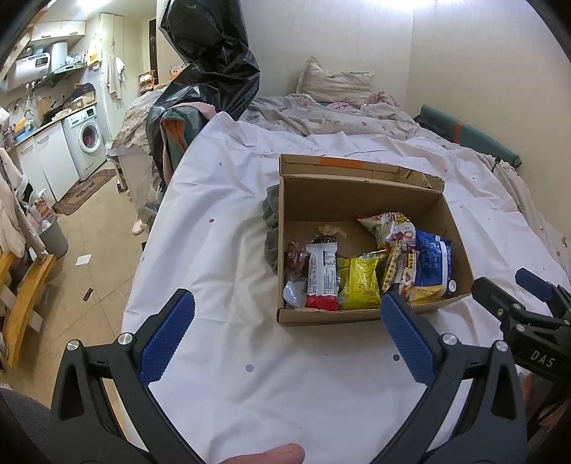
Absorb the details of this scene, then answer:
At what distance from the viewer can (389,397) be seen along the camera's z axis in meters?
0.192

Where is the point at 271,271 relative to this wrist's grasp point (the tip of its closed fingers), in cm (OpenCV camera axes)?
(-2.4, 3.3, 21.6)

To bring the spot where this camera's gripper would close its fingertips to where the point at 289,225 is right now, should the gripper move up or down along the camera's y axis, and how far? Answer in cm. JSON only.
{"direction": "up", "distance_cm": 4.0}

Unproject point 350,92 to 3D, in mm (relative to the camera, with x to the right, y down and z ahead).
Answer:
(478, -1016, 1364)

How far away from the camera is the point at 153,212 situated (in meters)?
0.632

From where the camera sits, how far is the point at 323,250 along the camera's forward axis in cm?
30.0

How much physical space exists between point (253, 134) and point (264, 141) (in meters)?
0.050

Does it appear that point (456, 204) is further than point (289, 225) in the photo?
Yes

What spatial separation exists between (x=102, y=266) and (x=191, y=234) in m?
0.988

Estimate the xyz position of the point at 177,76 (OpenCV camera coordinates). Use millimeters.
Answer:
(-464, -647, 682)

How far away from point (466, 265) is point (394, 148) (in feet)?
2.274

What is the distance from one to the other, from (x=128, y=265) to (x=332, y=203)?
1.075m

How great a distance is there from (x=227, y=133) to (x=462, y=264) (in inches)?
25.42

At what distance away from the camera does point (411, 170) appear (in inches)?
16.56

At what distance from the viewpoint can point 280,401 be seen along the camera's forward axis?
0.649ft

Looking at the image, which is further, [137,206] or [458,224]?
[137,206]

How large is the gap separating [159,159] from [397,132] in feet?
3.454

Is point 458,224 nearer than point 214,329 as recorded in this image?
No

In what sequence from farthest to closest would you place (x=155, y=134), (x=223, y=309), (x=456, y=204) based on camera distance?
1. (x=155, y=134)
2. (x=456, y=204)
3. (x=223, y=309)

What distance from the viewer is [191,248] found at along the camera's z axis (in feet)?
1.201

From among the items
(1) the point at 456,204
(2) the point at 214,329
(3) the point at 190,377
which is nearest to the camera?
(3) the point at 190,377

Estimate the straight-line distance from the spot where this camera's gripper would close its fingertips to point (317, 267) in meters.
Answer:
0.156

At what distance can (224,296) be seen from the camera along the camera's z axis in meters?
0.305

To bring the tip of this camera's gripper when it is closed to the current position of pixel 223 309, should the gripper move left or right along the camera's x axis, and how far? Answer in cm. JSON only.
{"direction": "left", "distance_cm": 8.9}

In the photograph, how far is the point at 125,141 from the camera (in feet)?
2.035

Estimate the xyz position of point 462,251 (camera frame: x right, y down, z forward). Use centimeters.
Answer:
(26.8, 3.4, 25.5)

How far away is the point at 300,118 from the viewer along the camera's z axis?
0.990m
